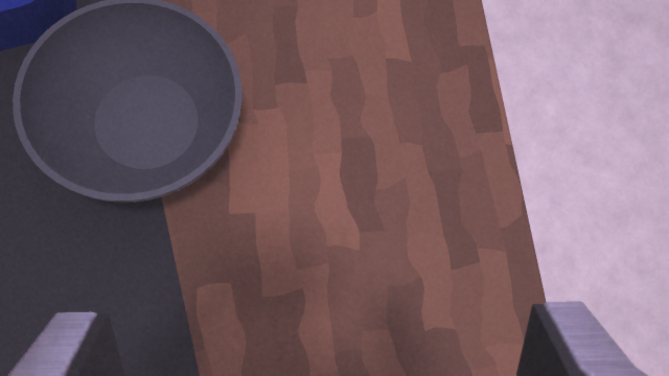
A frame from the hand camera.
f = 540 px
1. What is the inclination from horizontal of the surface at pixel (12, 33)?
about 90 deg
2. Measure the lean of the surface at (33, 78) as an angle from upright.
about 14 deg
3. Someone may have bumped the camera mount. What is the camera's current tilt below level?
about 74 deg
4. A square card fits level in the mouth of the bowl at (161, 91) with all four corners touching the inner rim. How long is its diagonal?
about 10cm
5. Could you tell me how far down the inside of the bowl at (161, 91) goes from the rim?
about 3cm
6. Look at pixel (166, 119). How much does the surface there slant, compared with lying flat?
about 0 deg
